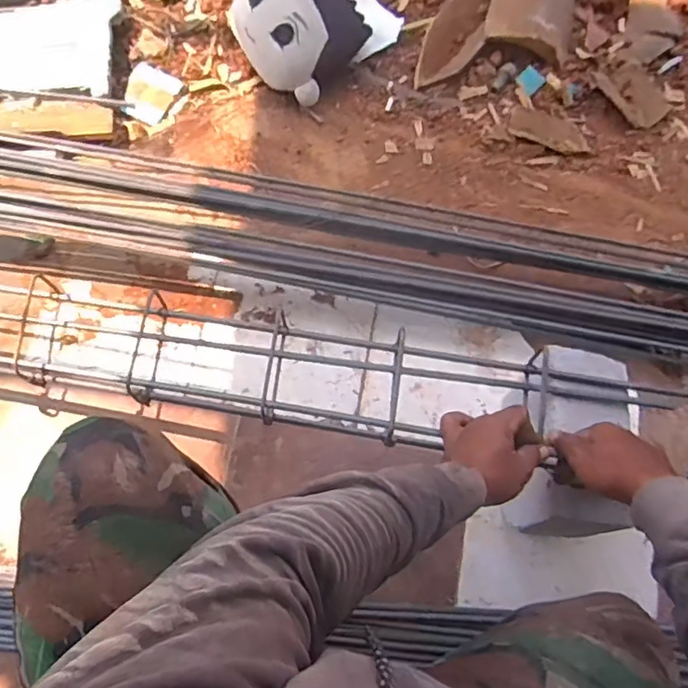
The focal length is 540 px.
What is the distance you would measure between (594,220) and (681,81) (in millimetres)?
370

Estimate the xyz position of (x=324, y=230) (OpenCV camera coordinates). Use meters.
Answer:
(-0.047, -0.202, 1.040)

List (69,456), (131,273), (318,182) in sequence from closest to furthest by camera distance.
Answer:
1. (69,456)
2. (131,273)
3. (318,182)

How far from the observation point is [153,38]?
125.1 cm

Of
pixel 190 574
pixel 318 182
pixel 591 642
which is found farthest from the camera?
pixel 318 182

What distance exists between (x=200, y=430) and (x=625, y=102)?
1.054 m

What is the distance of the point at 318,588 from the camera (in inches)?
13.59

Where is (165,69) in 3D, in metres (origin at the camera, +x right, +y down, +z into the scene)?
(-0.401, -0.586, 1.222)

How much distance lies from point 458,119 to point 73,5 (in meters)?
0.874

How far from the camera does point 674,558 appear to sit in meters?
0.501

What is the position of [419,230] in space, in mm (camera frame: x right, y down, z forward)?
(131, -202, 1070)

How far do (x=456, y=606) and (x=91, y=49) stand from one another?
4.252 ft

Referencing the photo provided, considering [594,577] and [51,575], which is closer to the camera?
[51,575]

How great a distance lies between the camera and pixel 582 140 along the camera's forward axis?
1178mm

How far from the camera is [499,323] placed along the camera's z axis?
3.271 ft

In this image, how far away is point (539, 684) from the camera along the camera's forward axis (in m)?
0.519

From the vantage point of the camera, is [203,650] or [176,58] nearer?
[203,650]

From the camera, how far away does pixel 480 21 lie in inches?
48.09

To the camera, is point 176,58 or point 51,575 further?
point 176,58

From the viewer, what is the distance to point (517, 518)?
0.795 m

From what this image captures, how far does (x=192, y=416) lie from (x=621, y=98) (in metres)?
1.048

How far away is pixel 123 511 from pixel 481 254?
878mm

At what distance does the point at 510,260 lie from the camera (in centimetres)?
107.6
